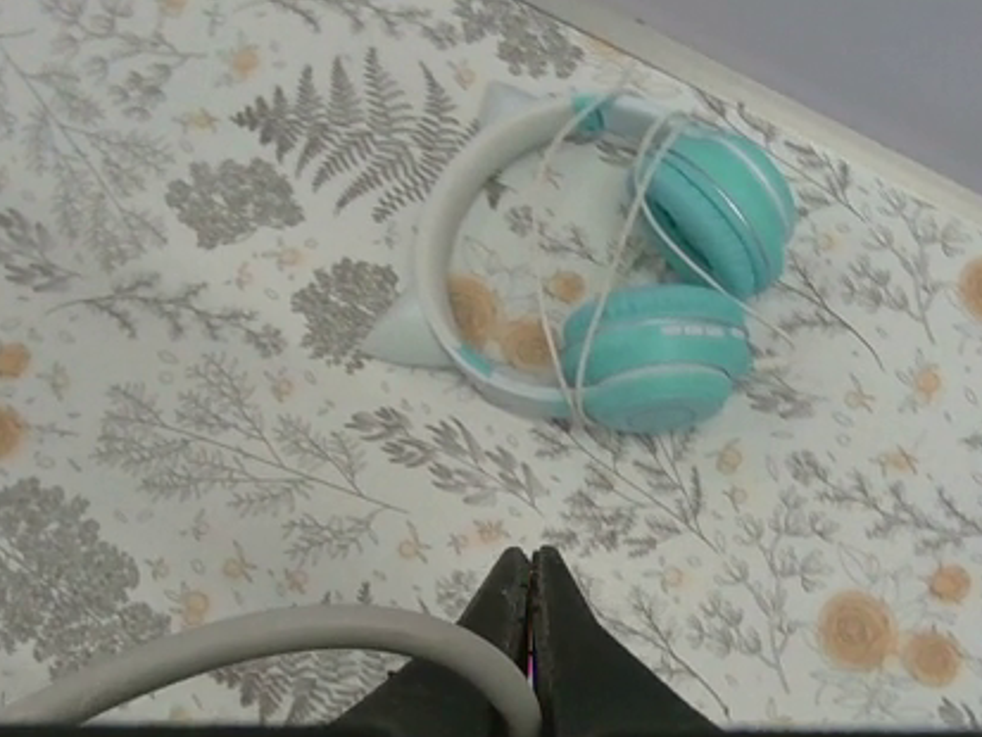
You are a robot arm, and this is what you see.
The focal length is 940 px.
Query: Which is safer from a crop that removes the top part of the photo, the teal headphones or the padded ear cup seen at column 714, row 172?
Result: the teal headphones
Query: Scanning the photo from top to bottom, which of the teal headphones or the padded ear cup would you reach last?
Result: the teal headphones
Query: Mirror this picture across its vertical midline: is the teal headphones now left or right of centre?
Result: left
